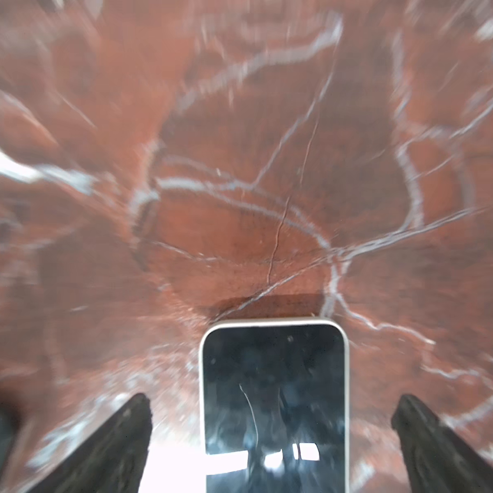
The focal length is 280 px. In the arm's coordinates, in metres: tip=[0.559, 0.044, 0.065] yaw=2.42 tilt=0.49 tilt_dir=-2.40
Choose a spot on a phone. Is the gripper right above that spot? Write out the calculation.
Phone: pixel (274, 406)
Spot straight below the gripper: (262, 360)
Gap right in the image ≈ 0.006 m
Gap up in the image ≈ -0.022 m
Image right, in the arm's axes = (cos(yaw), sin(yaw)) = (cos(2.42), sin(2.42)) = (-0.751, 0.661)
Image up, in the arm's axes = (-sin(yaw), cos(yaw)) = (-0.661, -0.751)
Move = gap right × image right + gap up × image up = 0.006 × (-0.751, 0.661) + (-0.022) × (-0.661, -0.751) = (0.010, 0.020) m
Target = tip + move = (0.559, 0.044) + (0.010, 0.020) = (0.569, 0.064) m
Length of the move = √(0.010² + 0.020²) = 0.022 m
Lined up (within 0.02 m)? 0.022 ≥ 0.02, so no
